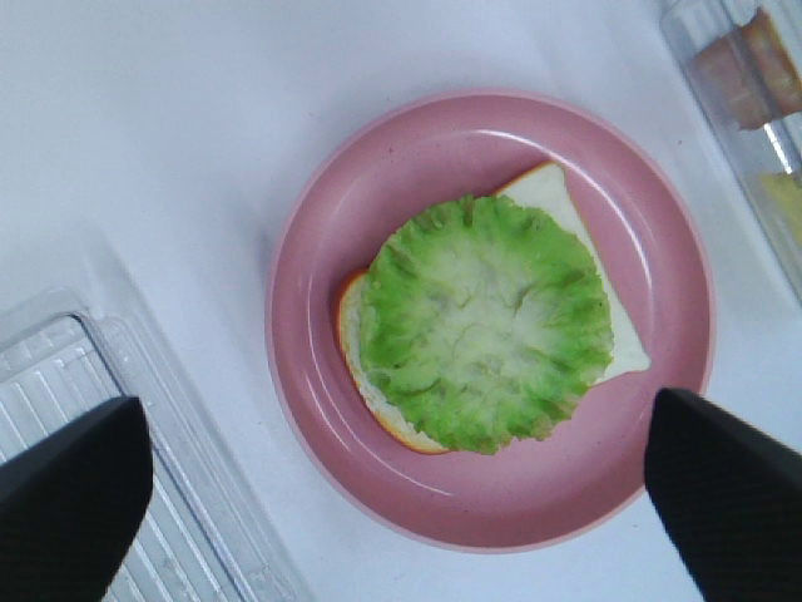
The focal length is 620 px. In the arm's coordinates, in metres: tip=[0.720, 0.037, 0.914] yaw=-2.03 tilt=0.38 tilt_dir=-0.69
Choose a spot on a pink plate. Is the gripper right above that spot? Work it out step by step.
Pink plate: pixel (533, 494)
Going straight down, the gripper lands at: (358, 345)
Error right in the picture ≈ 0.087 m
Error up in the picture ≈ -0.073 m
Picture right, in the arm's axes = (cos(yaw), sin(yaw)) = (cos(-2.03), sin(-2.03)) = (-0.443, -0.896)
Picture up, in the arm's axes = (-sin(yaw), cos(yaw)) = (0.896, -0.443)
Move = error right × picture right + error up × picture up = 0.087 × (-0.443, -0.896) + (-0.073) × (0.896, -0.443) = (-0.104, -0.046) m
Target = tip + move = (0.720, 0.037) + (-0.104, -0.046) = (0.616, -0.009) m
Length of the move = √((-0.104)² + (-0.046)²) = 0.114 m
Lined up (within 0.02 m)? 0.114 ≥ 0.02, so no
